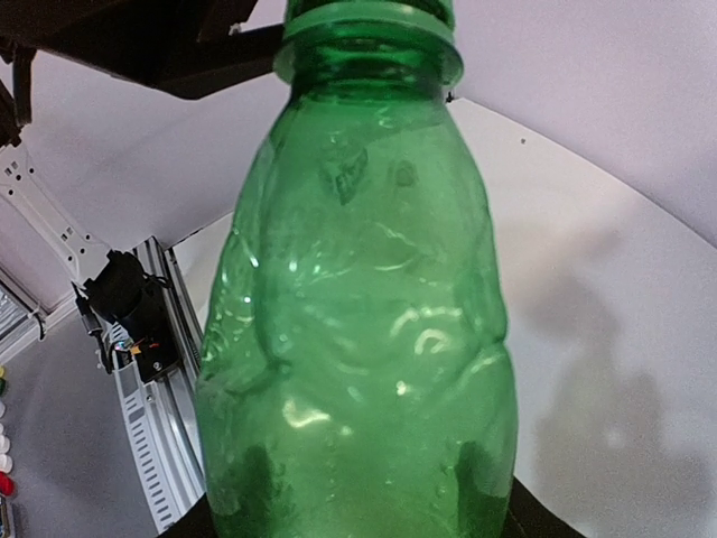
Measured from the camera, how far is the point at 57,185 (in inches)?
19.73

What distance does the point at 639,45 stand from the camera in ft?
1.301

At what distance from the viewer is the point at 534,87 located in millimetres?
628

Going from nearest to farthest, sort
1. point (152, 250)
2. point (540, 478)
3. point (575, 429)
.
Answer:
point (540, 478), point (575, 429), point (152, 250)

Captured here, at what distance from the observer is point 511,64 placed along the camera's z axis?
0.641 meters

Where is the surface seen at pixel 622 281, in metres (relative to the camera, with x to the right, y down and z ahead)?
(0.354, 0.019, 0.433)

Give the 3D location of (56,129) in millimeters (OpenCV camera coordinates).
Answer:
(-486, -221, 450)

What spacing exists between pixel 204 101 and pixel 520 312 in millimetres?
589

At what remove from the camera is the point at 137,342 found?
0.489 meters

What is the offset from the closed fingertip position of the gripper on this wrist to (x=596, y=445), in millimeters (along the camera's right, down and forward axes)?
(247, 134, 225)

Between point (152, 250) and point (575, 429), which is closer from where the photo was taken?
point (575, 429)

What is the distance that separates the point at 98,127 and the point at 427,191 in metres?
0.651

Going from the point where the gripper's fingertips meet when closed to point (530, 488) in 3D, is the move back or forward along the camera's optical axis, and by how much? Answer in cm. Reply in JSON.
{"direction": "forward", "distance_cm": 21.7}

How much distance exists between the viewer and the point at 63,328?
1.841 feet

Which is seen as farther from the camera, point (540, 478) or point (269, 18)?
point (269, 18)

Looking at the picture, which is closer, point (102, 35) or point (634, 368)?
point (102, 35)

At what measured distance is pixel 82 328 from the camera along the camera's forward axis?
0.552 m

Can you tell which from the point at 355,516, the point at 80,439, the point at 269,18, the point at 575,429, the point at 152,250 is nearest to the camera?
the point at 355,516

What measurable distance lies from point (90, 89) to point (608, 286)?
0.810 m

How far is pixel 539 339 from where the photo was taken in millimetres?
412

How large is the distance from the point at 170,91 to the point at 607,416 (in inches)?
17.98

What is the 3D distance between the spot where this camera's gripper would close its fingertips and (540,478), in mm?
324

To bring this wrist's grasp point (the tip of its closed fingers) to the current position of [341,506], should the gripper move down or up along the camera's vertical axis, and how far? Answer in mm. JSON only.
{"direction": "up", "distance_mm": 20}

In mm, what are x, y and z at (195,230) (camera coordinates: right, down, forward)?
(-332, -75, 720)

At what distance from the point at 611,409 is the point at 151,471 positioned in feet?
1.781

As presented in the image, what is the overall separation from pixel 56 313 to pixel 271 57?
0.775 m

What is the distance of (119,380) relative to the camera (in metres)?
0.471
